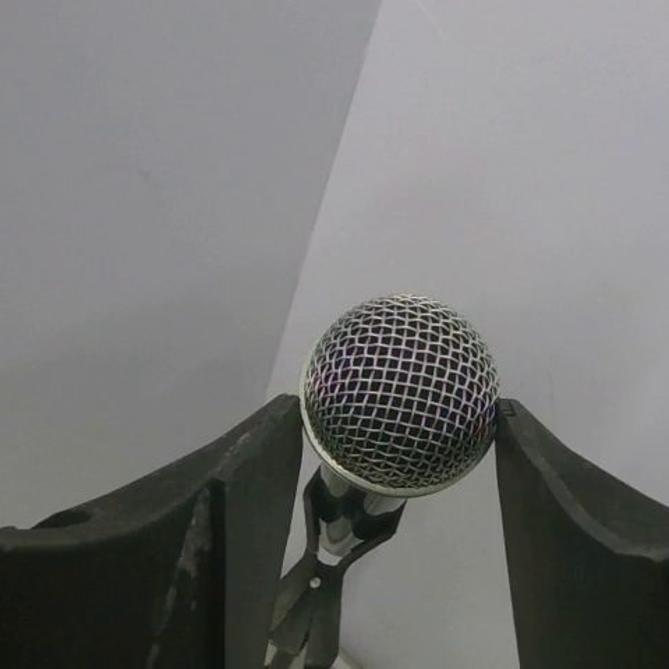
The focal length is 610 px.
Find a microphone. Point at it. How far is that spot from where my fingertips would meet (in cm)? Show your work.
Where the fingertips would meet: at (395, 407), depth ~ 14.9 cm
Microphone: at (397, 389), depth ~ 14.0 cm
Ahead = object depth - fingertip depth = 14.0 - 14.9 = -0.9 cm
Right of the fingertips ~ 0.1 cm
Down from the fingertips ~ -0.5 cm
Total distance = sqrt(ahead**2 + right**2 + down**2) = sqrt((-0.9)**2 + 0.1**2 + (-0.5)**2) = 1.0 cm
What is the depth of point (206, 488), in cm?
8.6
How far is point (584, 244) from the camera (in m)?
0.29
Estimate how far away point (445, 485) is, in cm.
14.6
